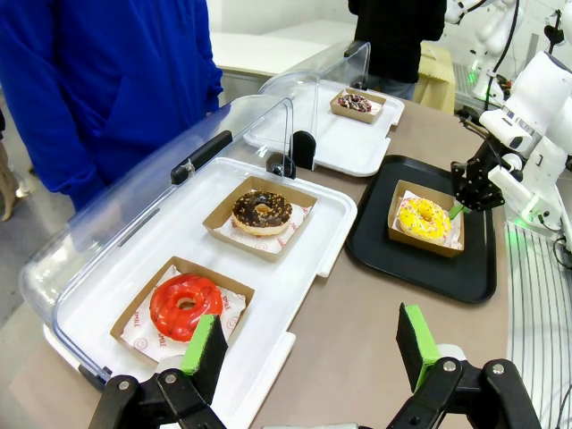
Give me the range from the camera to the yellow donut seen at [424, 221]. The depth of the yellow donut seen at [424, 221] is 51.5 cm.
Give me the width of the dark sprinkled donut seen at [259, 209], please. The breadth of the dark sprinkled donut seen at [259, 209] is about 9.2 cm.
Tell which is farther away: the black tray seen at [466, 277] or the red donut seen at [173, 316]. Of the black tray seen at [466, 277] and the red donut seen at [173, 316], the camera is farther from the black tray.
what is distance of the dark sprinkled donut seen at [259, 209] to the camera The dark sprinkled donut seen at [259, 209] has a depth from the camera of 50.5 cm.
